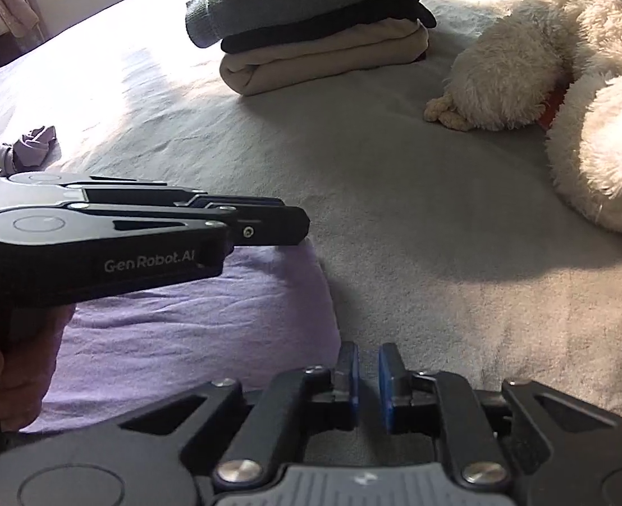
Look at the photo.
<question>Pixel <588, 307> or pixel <102, 354>: which one is farther away from the camera?</question>
<answer>pixel <102, 354></answer>
<question>Pixel <26, 341> or pixel <257, 19>: which one is farther away from the camera?</question>
<answer>pixel <257, 19></answer>
<question>Pixel <239, 158> or pixel <126, 144>: which one is farther away from the camera?</question>
<answer>pixel <126, 144></answer>
<question>Please report the distance between the lens and pixel <391, 69>. Give it in metres. Number only.</question>
<answer>0.334</answer>
<question>Quick check: how far is pixel <26, 341> from pixel <257, 19> in metres? Number only.</question>
<answer>0.291</answer>
